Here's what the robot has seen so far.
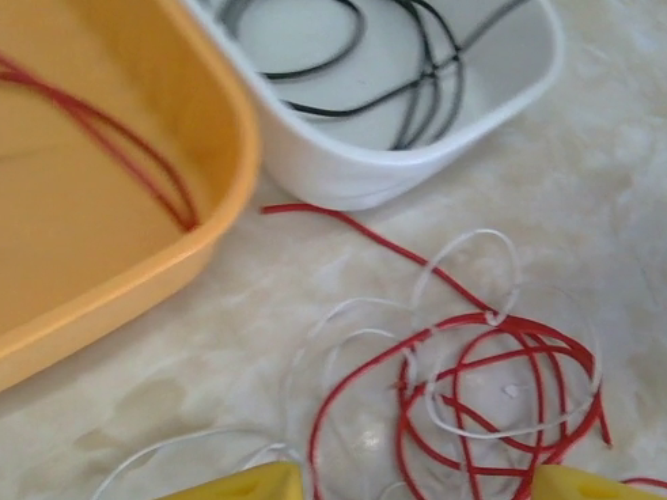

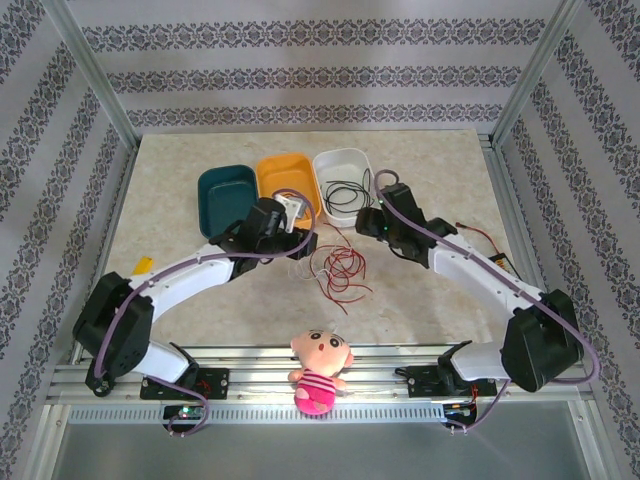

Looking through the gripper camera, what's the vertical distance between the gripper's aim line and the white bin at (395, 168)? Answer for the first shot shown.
Up by 0.026 metres.
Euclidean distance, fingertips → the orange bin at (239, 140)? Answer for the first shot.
0.135 metres.
